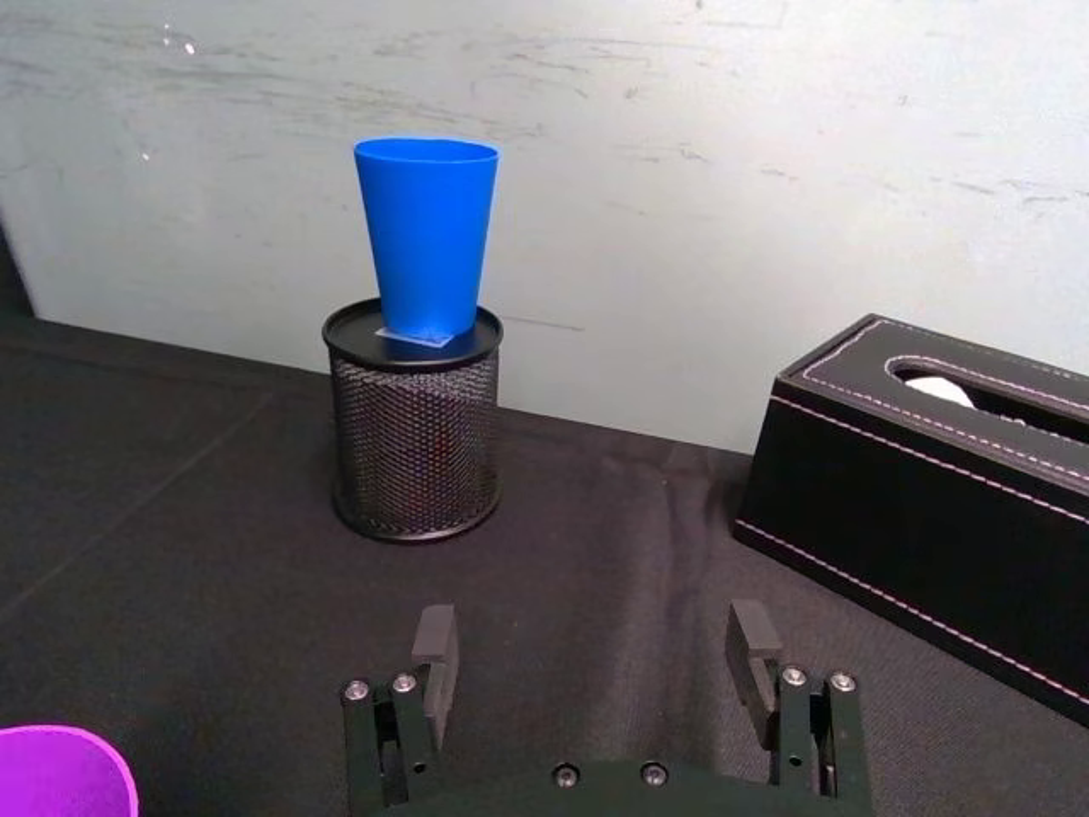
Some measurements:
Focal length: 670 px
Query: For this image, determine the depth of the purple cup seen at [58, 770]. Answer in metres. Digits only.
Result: 0.158
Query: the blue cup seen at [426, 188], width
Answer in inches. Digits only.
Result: 1.9
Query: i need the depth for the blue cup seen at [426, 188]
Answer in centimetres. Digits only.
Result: 26.9
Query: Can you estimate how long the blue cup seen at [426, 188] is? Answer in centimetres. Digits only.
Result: 9.4
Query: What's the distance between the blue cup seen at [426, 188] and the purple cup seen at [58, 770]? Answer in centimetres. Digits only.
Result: 21.8
